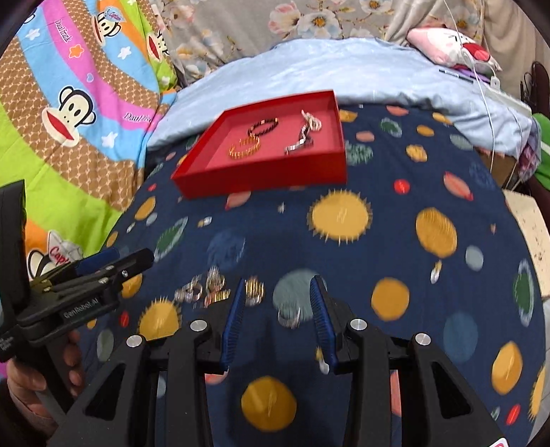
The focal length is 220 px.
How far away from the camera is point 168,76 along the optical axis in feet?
2.688

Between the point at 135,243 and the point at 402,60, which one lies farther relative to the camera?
the point at 402,60

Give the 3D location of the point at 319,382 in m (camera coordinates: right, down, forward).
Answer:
(0.034, 0.124, 0.136)

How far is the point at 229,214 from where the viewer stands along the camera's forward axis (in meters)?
0.283

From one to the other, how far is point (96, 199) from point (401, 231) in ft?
1.985

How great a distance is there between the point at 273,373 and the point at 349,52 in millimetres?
1082

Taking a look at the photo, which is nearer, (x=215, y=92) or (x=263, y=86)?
(x=263, y=86)

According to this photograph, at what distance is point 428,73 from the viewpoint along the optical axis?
447 mm

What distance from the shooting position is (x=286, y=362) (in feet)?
0.504

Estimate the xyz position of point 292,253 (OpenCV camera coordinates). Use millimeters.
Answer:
(18, 30, 220)

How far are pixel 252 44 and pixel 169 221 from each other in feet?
3.728

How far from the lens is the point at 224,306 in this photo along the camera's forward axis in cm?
9.2

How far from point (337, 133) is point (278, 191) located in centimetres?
15.9

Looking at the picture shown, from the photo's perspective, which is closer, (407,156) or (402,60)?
(407,156)

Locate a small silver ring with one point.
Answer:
[289, 316]

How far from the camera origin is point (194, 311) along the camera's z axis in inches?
8.13

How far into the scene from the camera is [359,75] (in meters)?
0.470

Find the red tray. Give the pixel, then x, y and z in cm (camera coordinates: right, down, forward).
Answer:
(262, 176), at (-1.6, -5.9, 27.1)

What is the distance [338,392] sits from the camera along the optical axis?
126 mm
